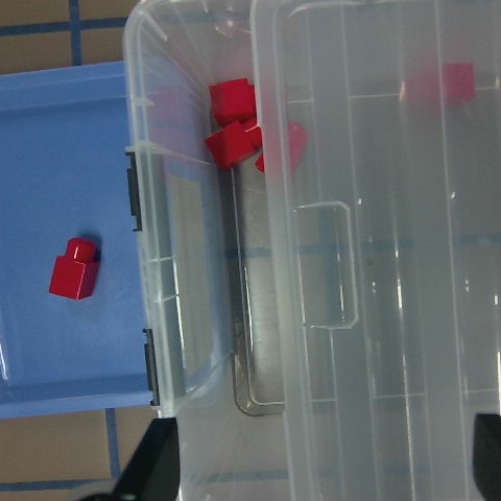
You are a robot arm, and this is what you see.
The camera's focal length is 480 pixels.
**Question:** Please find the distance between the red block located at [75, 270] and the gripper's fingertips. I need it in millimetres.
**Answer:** 380 millimetres

